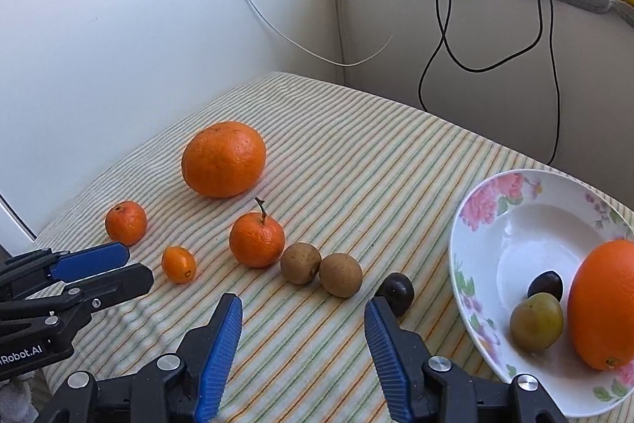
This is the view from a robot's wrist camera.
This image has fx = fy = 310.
1. Quick one: the orange seen at x=225, y=158 wider than 10 cm? Write 1 for yes and 0 for no.
0
2. To head to the green fruit seen at x=536, y=321, should the plate seen at x=527, y=222 move down or up in the image?
Down.
3. Along the camera's depth axis, is the plate seen at x=527, y=222 closer or farther than the green fruit seen at x=536, y=321?
Farther.
4. For the plate seen at x=527, y=222 to reach the orange seen at x=225, y=158, which vertical direction in the image does it need to move?
Up.
5. Okay, so there's the green fruit seen at x=536, y=321. Is the orange seen at x=225, y=158 farther from the camera than that, or closer?
Farther.
6. With the orange seen at x=225, y=158 as reference, answer right or left: where is the green fruit seen at x=536, y=321 in the image?
Right.
